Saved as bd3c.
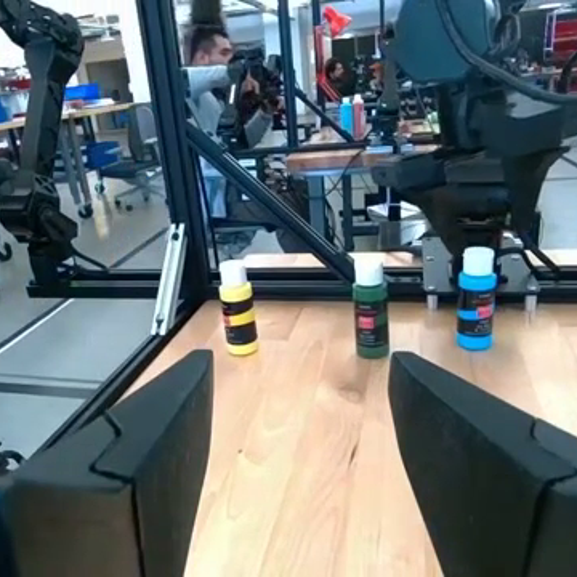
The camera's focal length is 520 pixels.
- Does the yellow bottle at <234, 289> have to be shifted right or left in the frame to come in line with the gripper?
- right
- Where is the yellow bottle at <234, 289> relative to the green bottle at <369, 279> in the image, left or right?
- left
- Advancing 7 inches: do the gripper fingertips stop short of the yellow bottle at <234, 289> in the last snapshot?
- yes
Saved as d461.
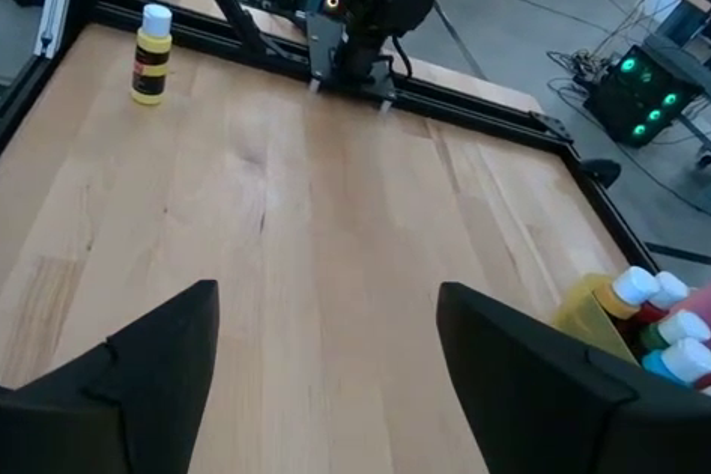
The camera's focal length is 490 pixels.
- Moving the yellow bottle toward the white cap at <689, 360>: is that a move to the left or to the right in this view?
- right
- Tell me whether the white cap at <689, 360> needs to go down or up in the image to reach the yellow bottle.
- up
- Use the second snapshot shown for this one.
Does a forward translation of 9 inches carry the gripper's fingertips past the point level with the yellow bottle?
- no
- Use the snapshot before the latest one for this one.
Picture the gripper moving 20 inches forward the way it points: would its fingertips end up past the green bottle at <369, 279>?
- yes
